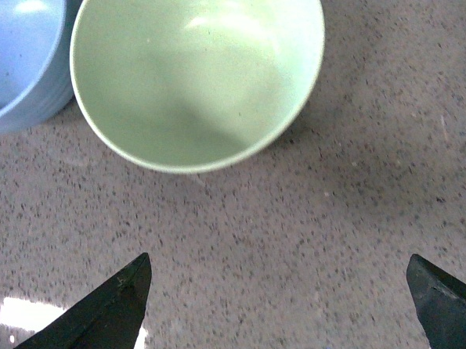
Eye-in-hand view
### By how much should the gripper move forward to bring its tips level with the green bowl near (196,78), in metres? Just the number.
0.152

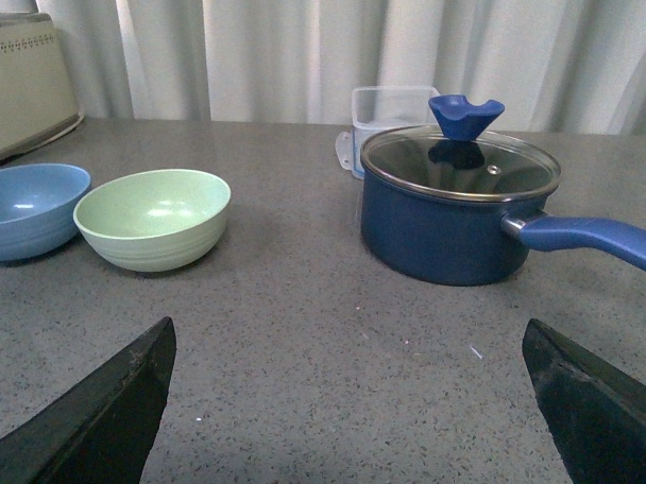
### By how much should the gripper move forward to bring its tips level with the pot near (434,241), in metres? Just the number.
0.222

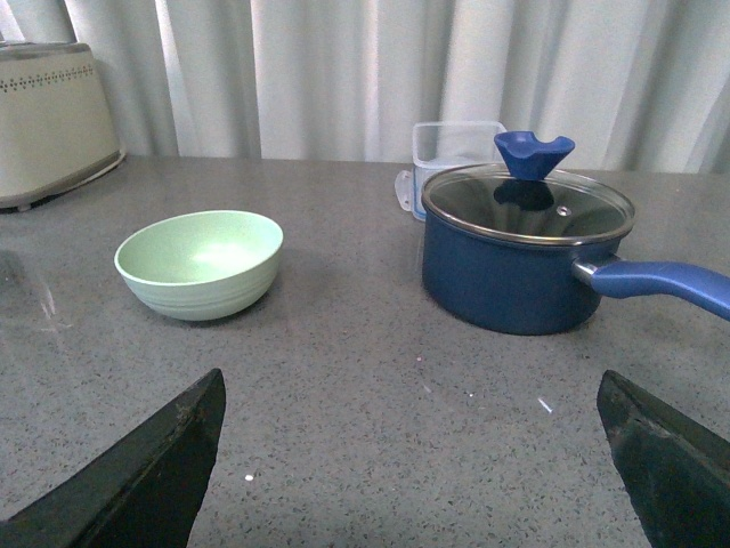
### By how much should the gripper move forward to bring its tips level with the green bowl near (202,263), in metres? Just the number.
0.314

